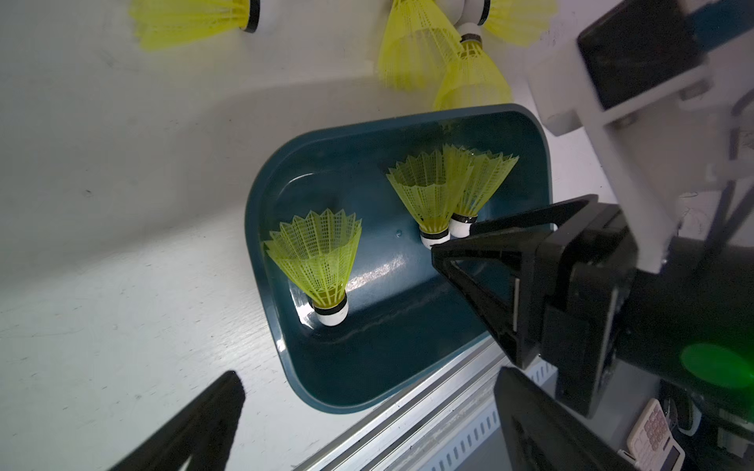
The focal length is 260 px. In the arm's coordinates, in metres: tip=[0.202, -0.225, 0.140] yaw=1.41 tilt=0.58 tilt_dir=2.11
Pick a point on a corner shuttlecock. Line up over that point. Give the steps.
Corner shuttlecock: at (493, 165)
Going straight down, the gripper lands at: (311, 298)
Offset right in the picture: about 0.139 m
Offset up in the picture: about 0.085 m
Picture right, in the arm's axes = (cos(yaw), sin(yaw)) = (cos(1.41), sin(1.41)) = (0.160, 0.987)
Picture up, in the arm's axes = (-sin(yaw), cos(yaw)) = (-0.987, 0.160)
Move = offset right * picture right + offset up * picture up = 0.139 * (0.160, 0.987) + 0.085 * (-0.987, 0.160) = (-0.062, 0.151) m
Target = tip + move = (0.202, -0.225) + (-0.062, 0.151) = (0.140, -0.074) m
Distance to move = sqrt((-0.062)^2 + 0.151^2) = 0.163 m
Lined up before the move (within 0.02 m)? 0.163 >= 0.02, so no
